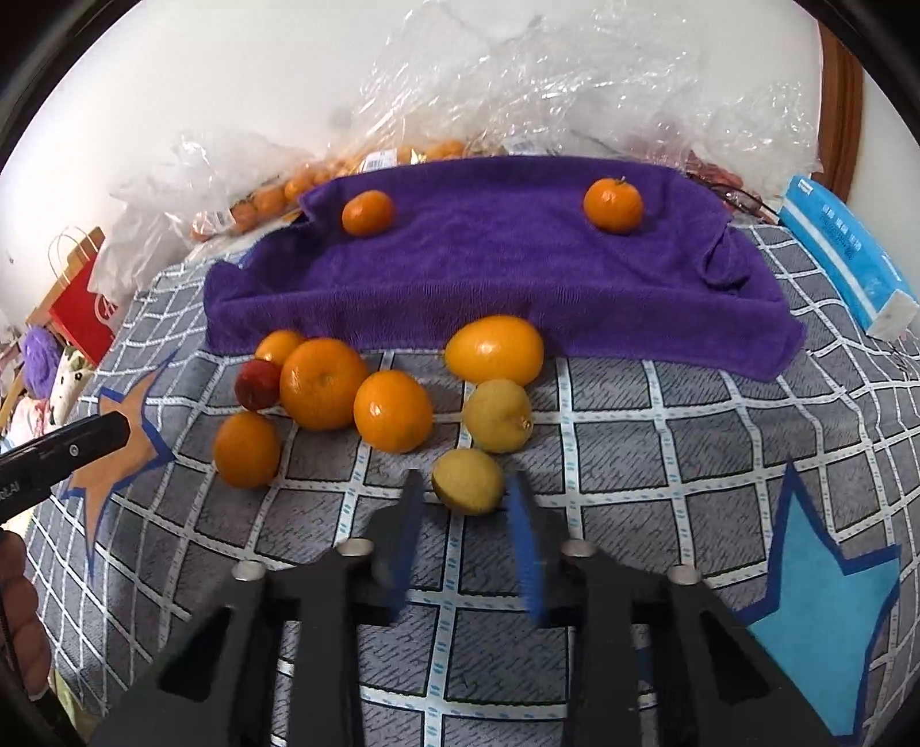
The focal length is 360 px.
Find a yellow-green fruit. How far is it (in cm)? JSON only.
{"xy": [467, 481], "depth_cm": 11.3}
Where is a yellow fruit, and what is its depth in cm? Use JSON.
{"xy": [493, 346], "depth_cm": 14.0}
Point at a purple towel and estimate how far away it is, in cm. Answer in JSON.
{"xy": [487, 237], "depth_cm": 23.1}
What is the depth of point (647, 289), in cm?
13.4
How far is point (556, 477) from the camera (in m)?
0.13
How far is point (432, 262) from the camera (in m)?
0.22
